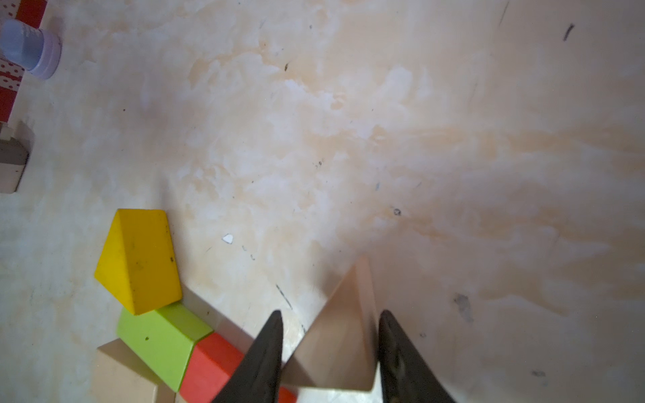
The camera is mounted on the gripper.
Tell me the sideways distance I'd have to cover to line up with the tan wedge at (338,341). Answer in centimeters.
0.5 centimeters right.
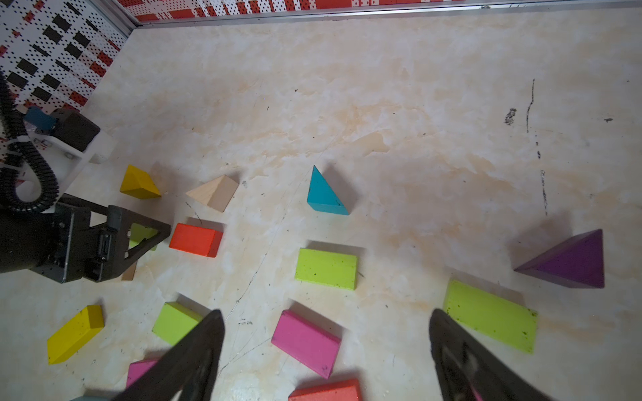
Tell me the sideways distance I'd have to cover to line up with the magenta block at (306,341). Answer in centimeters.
1.6 centimeters left.
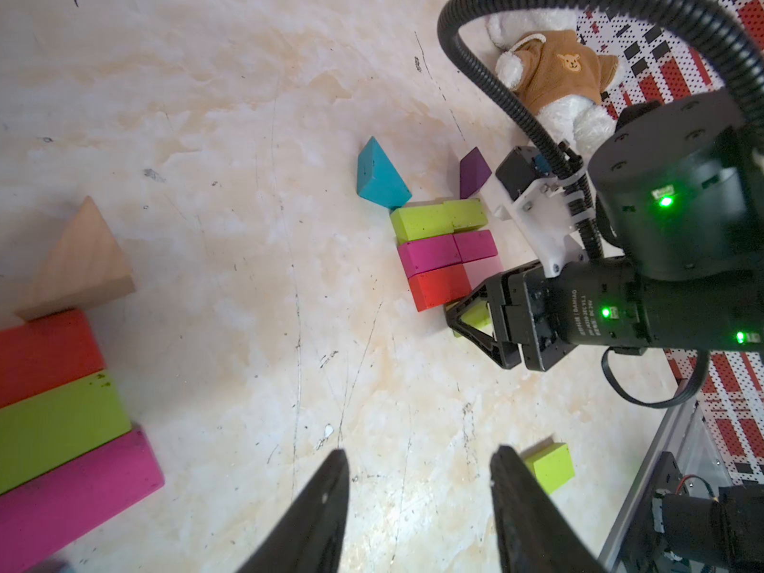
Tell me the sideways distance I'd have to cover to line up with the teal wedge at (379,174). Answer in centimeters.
3.4 centimeters left.
